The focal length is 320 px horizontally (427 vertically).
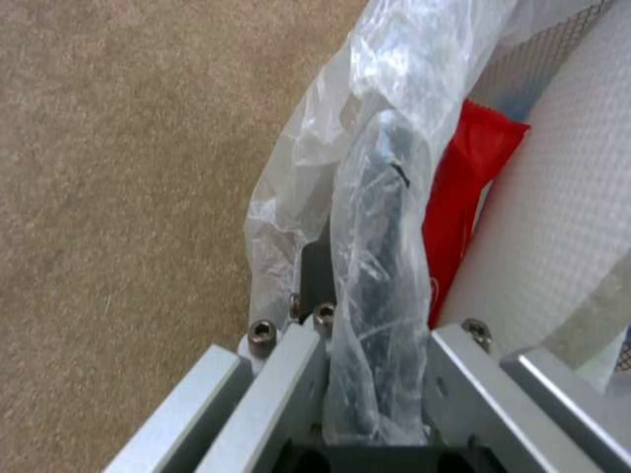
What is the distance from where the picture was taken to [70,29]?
1.127 feet

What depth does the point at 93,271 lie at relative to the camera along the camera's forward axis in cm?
28.7

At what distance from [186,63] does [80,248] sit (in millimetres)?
199

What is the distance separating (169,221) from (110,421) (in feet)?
0.464

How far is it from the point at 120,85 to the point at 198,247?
162mm

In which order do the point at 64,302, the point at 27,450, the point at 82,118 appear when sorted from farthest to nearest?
the point at 82,118
the point at 64,302
the point at 27,450

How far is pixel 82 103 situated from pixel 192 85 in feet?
0.365

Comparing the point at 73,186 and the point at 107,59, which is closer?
the point at 73,186

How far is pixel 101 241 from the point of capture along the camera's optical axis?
296mm

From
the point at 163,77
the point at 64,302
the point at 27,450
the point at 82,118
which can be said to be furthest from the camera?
the point at 163,77

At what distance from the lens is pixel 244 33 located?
43.1 centimetres

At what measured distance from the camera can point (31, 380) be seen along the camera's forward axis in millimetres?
251

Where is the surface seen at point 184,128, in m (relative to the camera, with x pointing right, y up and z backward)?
(-0.147, 0.093, -0.359)

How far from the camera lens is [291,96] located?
42.6cm

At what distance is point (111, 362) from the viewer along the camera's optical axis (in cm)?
27.3

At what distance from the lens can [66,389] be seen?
25.7cm

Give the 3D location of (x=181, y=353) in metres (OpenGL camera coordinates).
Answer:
(-0.124, -0.078, -0.295)

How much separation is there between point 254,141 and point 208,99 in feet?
0.214

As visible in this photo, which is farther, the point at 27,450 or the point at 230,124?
the point at 230,124

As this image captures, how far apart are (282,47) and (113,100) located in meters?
0.222

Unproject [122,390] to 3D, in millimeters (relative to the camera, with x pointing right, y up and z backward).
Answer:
(-164, -96, -271)

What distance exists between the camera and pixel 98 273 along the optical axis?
288 millimetres

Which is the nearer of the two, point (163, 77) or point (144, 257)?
point (144, 257)
